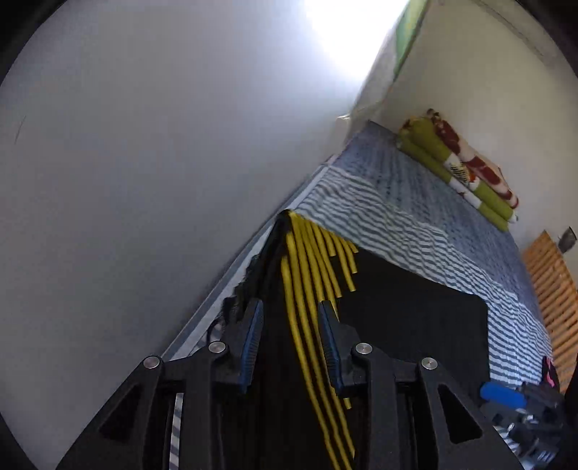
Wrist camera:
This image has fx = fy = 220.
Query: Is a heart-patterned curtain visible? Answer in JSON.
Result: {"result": false}
